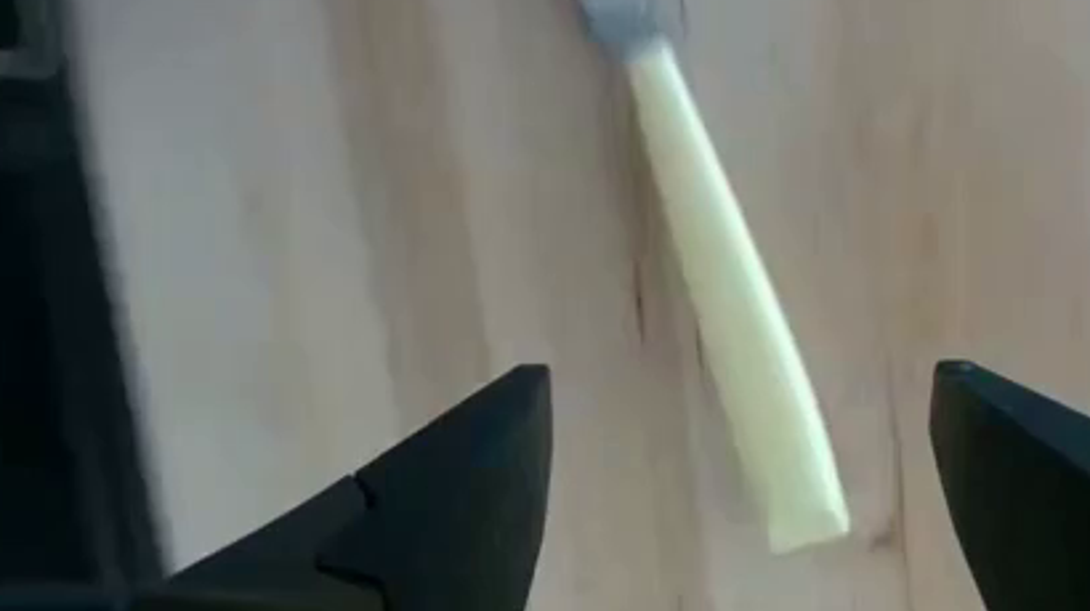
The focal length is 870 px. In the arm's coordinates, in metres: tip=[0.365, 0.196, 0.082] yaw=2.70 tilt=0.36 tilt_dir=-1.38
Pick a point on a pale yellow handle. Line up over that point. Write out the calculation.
Pale yellow handle: pixel (751, 349)
Spot straight below the gripper: (806, 318)
Offset right in the picture ≈ -0.012 m
Offset up in the picture ≈ -0.007 m
Picture right, in the arm's axes = (cos(yaw), sin(yaw)) = (cos(2.70), sin(2.70)) = (-0.904, 0.427)
Picture up, in the arm's axes = (-sin(yaw), cos(yaw)) = (-0.427, -0.904)
Move = offset right × picture right + offset up × picture up = -0.012 × (-0.904, 0.427) + (-0.007) × (-0.427, -0.904) = (0.014, 0.001) m
Target = tip + move = (0.365, 0.196) + (0.014, 0.001) = (0.379, 0.197) m
Length of the move = √(0.014² + 0.001²) = 0.014 m
Lined up before the move (within 0.02 m)? 0.014 < 0.02, so yes
